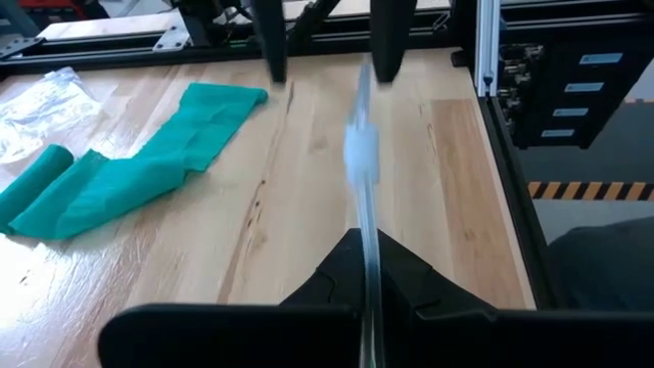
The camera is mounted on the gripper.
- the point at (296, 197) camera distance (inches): 12.7
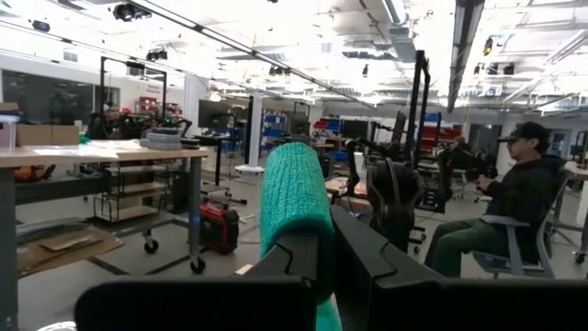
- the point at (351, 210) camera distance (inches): 82.9
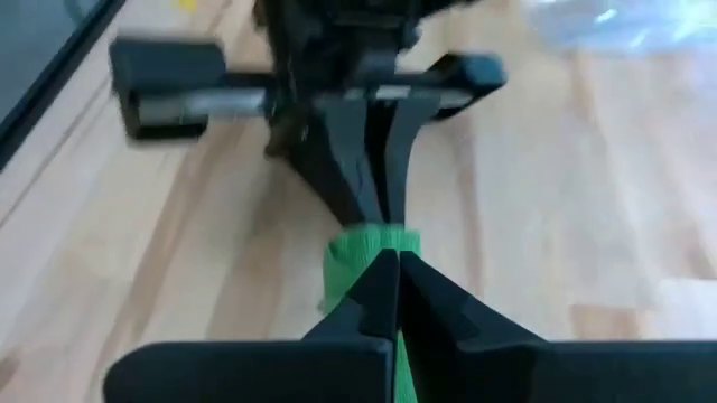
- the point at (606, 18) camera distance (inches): 12.0
